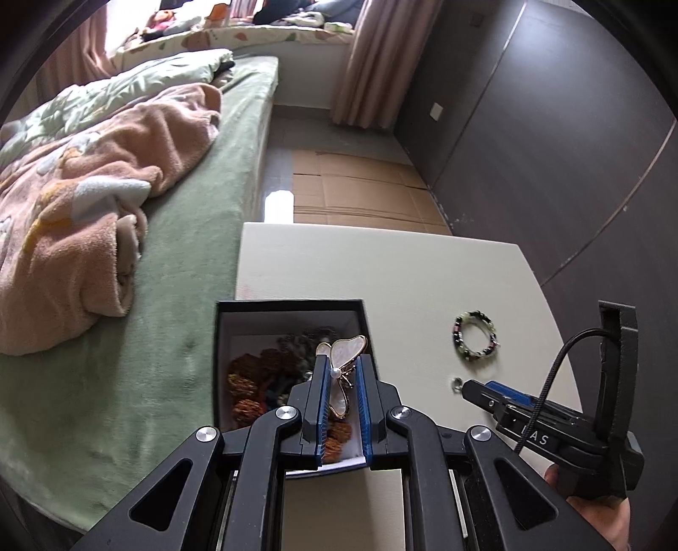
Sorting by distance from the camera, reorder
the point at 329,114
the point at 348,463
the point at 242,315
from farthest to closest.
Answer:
the point at 329,114, the point at 242,315, the point at 348,463

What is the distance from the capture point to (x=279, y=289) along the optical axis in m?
0.241

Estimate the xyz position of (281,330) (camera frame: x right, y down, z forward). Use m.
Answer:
(-0.045, 0.027, 0.191)

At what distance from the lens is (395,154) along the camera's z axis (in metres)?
1.357

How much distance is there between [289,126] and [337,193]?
0.705m

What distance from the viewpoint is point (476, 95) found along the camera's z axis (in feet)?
2.456

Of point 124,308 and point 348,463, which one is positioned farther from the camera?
point 124,308

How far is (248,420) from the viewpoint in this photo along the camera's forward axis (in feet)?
0.465

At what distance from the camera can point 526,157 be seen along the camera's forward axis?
613 mm

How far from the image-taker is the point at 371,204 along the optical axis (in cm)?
104.2

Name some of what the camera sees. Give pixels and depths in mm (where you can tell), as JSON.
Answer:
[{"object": "dark wall", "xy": [551, 127]}, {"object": "crumpled pink blanket", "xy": [85, 204]}, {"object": "green cover", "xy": [187, 237], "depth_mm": 247}]

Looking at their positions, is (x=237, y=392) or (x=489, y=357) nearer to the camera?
(x=237, y=392)

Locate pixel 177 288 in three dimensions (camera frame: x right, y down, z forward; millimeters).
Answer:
(-157, -5, 216)

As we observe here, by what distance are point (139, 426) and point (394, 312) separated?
261 mm

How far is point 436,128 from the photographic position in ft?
3.492

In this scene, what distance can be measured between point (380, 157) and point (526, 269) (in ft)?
3.892

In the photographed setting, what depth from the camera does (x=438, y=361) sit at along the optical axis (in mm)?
239

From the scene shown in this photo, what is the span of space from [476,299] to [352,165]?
3.619 ft
